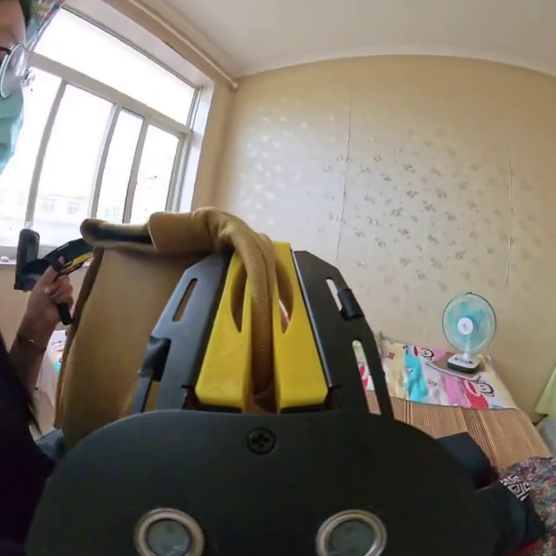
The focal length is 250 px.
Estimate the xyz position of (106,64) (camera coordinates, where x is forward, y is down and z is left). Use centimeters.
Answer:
(132.3, -185.5, 150.7)

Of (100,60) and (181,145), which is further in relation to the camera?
(181,145)

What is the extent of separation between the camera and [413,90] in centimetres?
165.7

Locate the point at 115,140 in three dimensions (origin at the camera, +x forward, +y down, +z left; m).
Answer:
(1.728, -1.230, 1.483)

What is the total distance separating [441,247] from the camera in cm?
171.6

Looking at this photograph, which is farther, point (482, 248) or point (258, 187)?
point (258, 187)

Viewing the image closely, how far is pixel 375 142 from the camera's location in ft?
6.106

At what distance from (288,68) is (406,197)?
1914 millimetres

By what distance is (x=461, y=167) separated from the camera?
1586mm

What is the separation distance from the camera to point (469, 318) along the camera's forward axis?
146.7 centimetres

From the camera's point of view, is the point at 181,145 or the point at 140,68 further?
the point at 181,145

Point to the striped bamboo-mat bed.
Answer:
(487, 427)

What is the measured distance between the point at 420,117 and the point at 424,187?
642 mm

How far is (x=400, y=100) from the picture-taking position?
5.640 ft

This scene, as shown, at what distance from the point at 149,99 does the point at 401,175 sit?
249.3cm

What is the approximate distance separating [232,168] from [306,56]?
1.505 m

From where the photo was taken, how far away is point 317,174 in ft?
6.874

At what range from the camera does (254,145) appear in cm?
234.1
